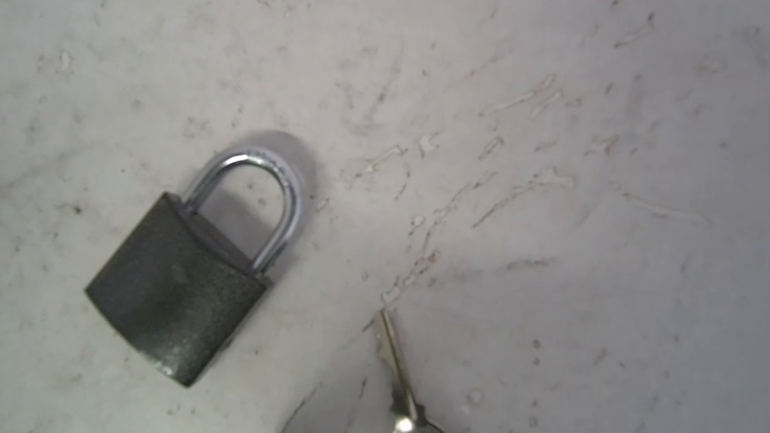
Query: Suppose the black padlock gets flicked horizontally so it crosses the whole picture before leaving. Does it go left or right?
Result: right
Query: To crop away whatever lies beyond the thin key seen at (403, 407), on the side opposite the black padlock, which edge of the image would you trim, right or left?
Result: right
